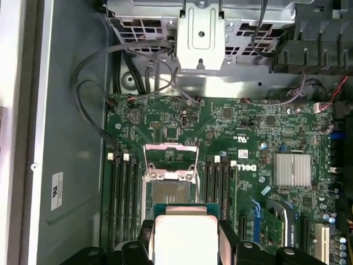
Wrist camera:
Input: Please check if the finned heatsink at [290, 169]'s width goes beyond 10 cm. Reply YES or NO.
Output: NO.
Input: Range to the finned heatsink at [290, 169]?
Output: ~27.6 cm.
